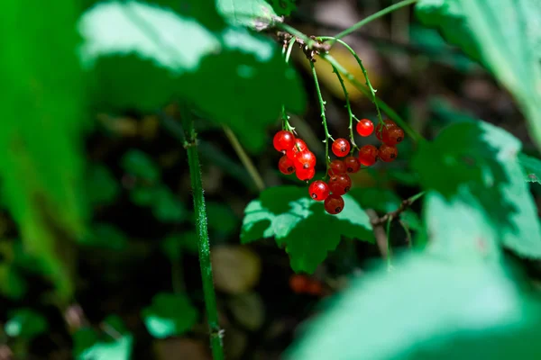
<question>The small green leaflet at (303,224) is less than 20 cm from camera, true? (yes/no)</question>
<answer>no</answer>
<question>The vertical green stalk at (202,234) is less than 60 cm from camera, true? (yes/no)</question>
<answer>yes</answer>
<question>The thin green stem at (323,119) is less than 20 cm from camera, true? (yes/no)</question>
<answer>no</answer>
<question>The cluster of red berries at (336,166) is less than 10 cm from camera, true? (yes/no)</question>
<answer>no</answer>
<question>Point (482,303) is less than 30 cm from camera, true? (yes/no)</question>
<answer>yes</answer>
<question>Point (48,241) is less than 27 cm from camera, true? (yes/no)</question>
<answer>yes</answer>
